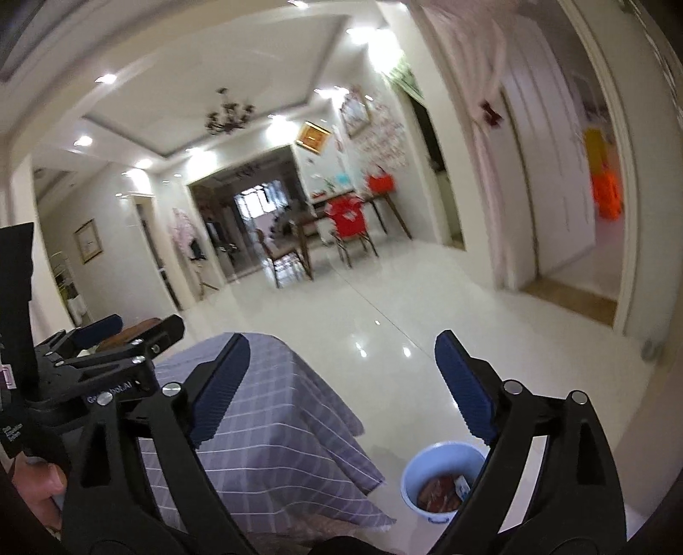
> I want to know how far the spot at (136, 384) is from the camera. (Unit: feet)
I'd say 0.3 feet.
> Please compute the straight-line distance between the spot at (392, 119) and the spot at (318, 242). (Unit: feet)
It comes to 9.7 feet.
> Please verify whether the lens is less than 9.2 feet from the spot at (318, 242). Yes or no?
no
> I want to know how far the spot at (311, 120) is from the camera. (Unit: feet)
Roughly 14.3 feet from the viewpoint.
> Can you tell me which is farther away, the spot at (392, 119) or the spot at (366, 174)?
That would be the spot at (366, 174).
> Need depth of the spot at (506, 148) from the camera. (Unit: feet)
Roughly 4.1 feet from the viewpoint.
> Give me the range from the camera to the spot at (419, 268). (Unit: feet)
I'd say 7.9 feet.
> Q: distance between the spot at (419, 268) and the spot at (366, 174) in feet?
Roughly 6.7 feet.
